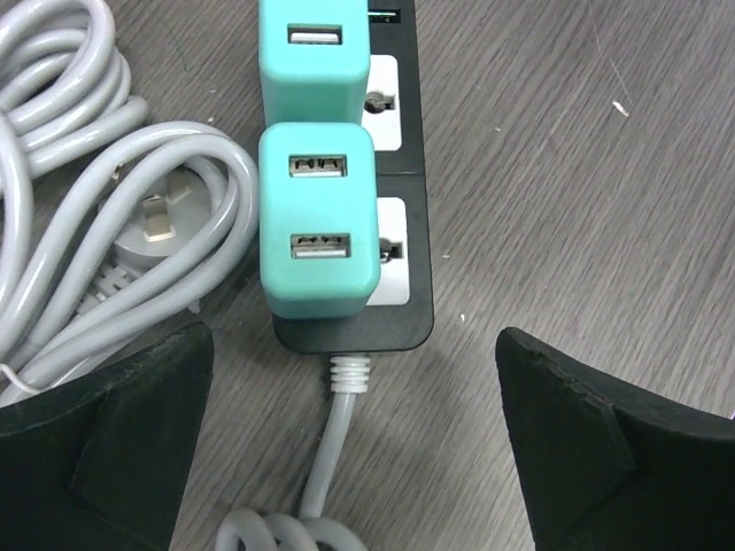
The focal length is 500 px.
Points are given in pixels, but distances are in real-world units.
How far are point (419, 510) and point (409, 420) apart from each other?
3.0cm

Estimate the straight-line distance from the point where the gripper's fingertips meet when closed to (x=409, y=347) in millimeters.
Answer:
17

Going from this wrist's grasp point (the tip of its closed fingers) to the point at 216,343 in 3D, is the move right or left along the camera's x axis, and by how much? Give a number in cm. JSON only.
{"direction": "left", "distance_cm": 4.8}

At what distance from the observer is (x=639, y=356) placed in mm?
186

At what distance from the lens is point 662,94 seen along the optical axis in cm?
20.7

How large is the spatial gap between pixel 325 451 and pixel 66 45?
16.1cm

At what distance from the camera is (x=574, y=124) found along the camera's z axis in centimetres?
20.1

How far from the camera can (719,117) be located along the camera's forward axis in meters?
0.208

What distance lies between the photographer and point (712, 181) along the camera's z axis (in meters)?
0.202

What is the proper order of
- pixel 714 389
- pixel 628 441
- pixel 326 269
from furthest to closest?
pixel 714 389
pixel 326 269
pixel 628 441

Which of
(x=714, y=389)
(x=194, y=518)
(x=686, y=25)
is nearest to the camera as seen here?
(x=194, y=518)

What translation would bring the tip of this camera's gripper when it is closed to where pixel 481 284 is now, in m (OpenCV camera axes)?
(0.047, -0.016, 0.036)

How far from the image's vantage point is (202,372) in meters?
0.137

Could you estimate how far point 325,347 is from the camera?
145 mm

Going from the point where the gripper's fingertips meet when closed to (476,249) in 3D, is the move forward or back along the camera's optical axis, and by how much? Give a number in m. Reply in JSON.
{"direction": "forward", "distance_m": 0.038}

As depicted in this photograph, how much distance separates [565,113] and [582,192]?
0.034 meters

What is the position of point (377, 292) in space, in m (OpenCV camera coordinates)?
(0.003, 0.005, 0.149)

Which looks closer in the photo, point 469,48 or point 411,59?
point 411,59

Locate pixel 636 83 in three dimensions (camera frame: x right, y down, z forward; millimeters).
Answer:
(112, -80, 207)

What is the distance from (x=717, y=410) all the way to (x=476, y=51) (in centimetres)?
16.7

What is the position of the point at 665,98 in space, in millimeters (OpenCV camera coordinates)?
(124, -74, 207)

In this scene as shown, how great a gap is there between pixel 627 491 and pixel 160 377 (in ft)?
0.304

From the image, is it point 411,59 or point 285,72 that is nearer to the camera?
point 285,72

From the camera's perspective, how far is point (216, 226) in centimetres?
14.0

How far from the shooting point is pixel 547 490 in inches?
4.24

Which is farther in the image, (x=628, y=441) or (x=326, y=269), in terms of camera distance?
(x=326, y=269)

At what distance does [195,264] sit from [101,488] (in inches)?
2.76
